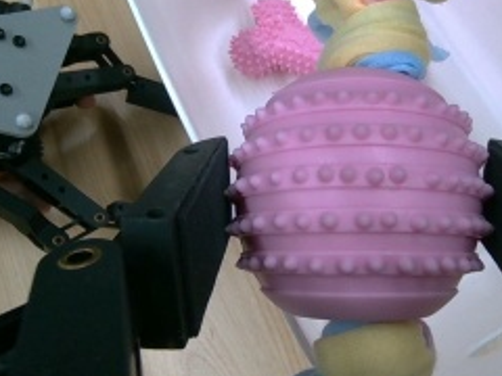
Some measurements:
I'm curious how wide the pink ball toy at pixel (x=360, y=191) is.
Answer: Something like 50 mm.
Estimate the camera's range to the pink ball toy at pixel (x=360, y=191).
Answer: Roughly 77 mm.
